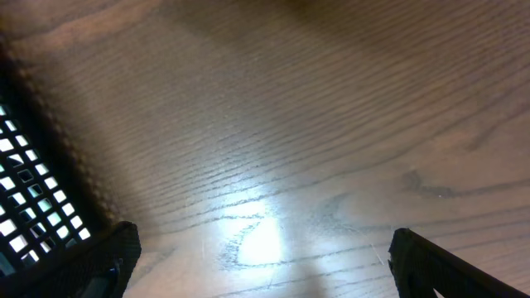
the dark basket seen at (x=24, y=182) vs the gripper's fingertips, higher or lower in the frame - Higher.
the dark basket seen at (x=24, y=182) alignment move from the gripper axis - Left 7 inches; down 1 inch.
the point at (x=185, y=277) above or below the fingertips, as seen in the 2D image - Below.
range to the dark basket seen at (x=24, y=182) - 7 inches.
